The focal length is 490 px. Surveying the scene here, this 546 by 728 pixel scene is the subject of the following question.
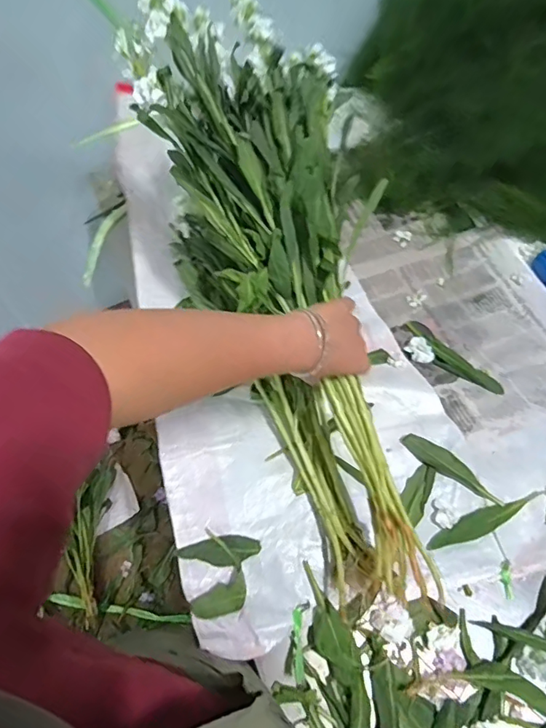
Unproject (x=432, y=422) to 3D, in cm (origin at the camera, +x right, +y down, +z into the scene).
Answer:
(22.7, 8.3, 70.3)

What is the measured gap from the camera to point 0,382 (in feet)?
0.820

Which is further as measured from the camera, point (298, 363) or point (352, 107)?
point (352, 107)

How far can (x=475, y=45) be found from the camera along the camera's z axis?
0.834 m

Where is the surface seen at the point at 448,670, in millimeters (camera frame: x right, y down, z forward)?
(196, 343, 547)

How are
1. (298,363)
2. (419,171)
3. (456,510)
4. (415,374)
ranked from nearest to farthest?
1. (298,363)
2. (456,510)
3. (415,374)
4. (419,171)

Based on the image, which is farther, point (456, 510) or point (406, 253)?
point (406, 253)

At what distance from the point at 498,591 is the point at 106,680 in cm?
51.5

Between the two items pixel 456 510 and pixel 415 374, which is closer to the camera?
pixel 456 510

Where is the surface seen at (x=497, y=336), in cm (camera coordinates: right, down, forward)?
(35.1, -4.3, 77.8)

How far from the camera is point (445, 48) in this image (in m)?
0.856

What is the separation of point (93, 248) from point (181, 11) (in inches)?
19.02

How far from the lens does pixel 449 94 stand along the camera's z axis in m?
0.880

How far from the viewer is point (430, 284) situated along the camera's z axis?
841 mm

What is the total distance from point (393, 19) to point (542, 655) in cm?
103.1

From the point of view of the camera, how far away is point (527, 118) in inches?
32.94

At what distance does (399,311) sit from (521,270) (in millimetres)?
226

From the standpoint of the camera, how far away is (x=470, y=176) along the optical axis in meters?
0.869

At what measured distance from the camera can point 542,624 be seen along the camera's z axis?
1.904ft

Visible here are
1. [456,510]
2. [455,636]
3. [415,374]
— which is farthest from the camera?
[415,374]

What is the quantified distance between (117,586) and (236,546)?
0.880 m

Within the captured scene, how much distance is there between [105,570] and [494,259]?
123.1cm

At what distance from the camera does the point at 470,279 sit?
33.25 inches
